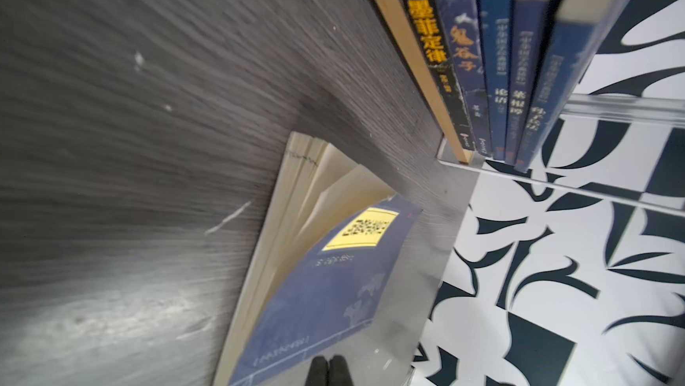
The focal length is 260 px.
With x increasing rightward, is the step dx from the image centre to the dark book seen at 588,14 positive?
yes
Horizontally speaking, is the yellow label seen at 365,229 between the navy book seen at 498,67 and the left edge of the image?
yes
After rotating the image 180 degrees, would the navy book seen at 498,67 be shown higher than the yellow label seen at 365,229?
no
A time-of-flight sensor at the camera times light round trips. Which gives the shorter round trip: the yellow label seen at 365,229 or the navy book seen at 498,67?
the navy book
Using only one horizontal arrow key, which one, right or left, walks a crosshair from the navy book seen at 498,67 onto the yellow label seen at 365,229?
left
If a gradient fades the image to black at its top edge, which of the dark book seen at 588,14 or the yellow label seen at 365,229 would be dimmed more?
the dark book
